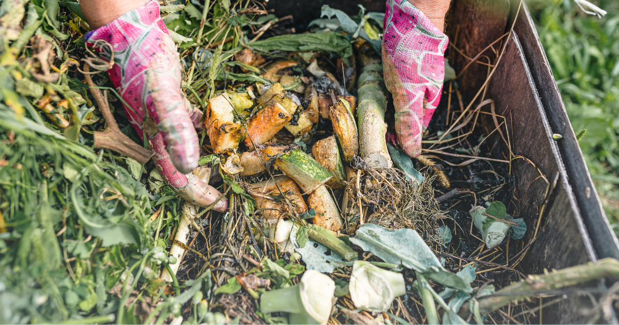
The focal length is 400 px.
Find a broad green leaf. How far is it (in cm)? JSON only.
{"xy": [406, 253], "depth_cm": 48.9}
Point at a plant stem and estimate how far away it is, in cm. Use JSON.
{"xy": [331, 241], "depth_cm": 50.6}
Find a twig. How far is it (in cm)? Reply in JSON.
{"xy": [113, 129], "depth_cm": 47.6}
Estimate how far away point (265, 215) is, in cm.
53.2
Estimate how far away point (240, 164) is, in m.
0.54
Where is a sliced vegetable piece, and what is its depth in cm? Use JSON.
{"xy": [371, 111], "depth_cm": 56.8}
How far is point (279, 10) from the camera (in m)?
0.74
